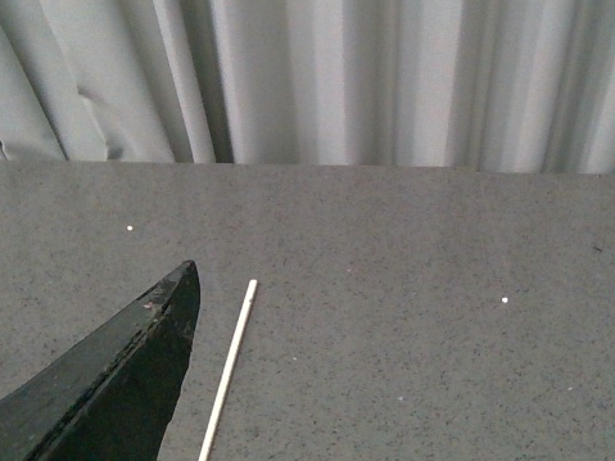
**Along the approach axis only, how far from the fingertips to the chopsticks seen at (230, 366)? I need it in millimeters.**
197 mm

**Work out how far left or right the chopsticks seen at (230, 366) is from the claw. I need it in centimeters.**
Left 11.2 cm

